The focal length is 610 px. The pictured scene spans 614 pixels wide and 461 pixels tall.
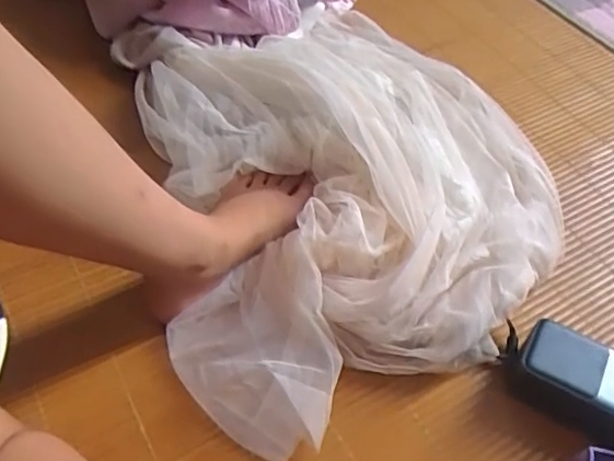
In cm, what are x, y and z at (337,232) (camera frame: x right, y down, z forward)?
(2.5, 0.2, 48.7)

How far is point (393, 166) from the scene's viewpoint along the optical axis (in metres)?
0.538

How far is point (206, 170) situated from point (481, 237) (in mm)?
249

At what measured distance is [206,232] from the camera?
470 mm

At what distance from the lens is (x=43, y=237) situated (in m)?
0.341

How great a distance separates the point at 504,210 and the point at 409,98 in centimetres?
17.6

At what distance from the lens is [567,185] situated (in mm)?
614

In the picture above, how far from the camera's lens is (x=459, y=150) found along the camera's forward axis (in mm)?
601

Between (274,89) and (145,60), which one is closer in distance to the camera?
(274,89)

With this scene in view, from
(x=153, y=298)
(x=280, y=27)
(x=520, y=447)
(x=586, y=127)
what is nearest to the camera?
(x=520, y=447)

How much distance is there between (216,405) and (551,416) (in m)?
0.255

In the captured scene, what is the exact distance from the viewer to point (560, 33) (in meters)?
0.788

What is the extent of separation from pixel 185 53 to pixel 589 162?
17.47 inches

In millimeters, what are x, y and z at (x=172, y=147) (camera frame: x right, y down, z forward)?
(-130, -81, 604)

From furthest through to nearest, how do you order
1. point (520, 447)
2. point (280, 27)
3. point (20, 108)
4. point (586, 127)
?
point (280, 27) → point (586, 127) → point (520, 447) → point (20, 108)

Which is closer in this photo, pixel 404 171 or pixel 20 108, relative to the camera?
pixel 20 108

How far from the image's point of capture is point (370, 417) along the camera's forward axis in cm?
46.2

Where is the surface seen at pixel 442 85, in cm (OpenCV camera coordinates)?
(14.6, -15.5, 64.7)

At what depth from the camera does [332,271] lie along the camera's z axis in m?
0.494

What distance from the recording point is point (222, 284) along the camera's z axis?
51.8 centimetres

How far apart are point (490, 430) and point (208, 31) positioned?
1.749 ft

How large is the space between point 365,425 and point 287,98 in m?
0.312

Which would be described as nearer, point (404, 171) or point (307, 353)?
point (307, 353)
